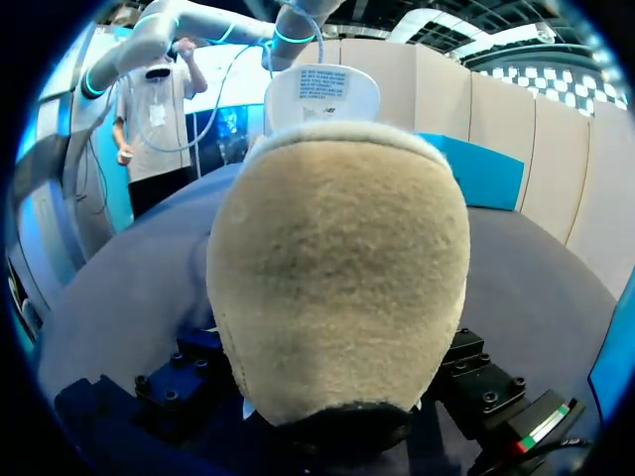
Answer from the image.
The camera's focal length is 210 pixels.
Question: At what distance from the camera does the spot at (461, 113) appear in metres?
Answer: 1.50 m

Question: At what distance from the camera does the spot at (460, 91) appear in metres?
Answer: 1.37 m

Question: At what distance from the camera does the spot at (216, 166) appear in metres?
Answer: 1.82 m

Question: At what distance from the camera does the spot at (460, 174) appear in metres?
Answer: 0.35 m

